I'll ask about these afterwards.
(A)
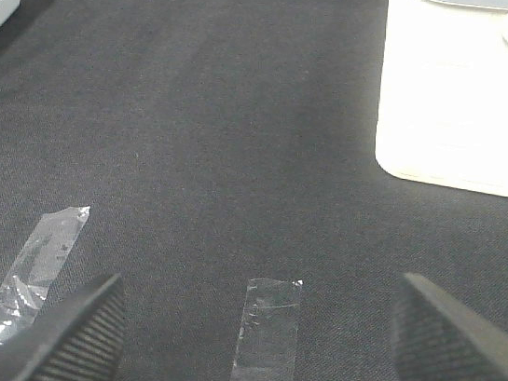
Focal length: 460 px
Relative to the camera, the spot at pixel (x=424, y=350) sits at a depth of 4.1 inches.
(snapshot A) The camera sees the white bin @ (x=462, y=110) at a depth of 14.4 inches.
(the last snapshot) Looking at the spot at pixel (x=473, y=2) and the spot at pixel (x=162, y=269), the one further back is the spot at pixel (x=162, y=269).
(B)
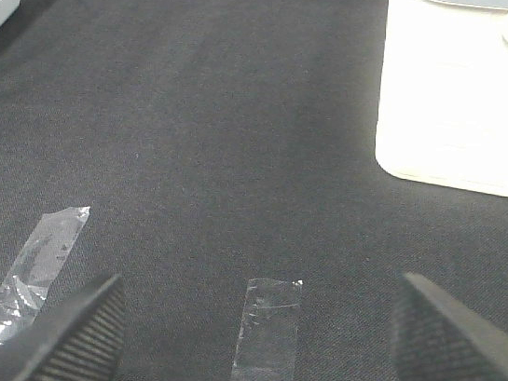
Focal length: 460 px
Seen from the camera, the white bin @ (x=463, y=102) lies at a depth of 14.1 inches.
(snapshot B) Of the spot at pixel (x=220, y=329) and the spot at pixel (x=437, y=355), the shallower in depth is the spot at pixel (x=437, y=355).
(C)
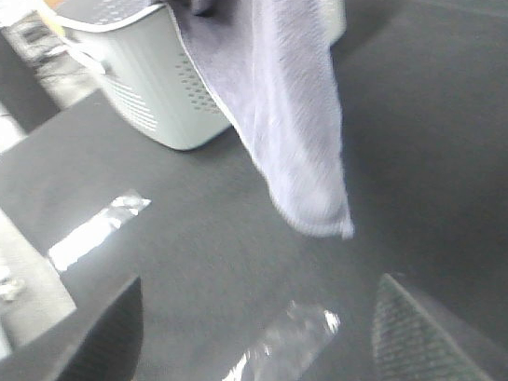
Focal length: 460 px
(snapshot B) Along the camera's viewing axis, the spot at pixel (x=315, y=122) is 20.2 inches out.
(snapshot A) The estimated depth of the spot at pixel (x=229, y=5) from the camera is 26.7 inches.
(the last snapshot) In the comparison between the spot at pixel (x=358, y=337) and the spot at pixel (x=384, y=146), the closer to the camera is the spot at pixel (x=358, y=337).
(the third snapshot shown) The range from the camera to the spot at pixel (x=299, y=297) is 16.5 inches.
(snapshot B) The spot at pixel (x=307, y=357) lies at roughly 13.8 inches from the camera.
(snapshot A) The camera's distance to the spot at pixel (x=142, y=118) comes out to 20.9 inches.
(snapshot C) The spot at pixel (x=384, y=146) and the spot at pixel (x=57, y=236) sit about 15.6 inches from each other.
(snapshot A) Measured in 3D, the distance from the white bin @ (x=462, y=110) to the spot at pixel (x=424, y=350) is 12.1 inches.
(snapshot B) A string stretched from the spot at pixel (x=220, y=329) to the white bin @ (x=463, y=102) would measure 10.1 inches.
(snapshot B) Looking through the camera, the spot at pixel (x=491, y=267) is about 15.3 inches away.
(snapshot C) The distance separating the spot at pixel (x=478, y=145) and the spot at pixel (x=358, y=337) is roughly 9.5 inches.
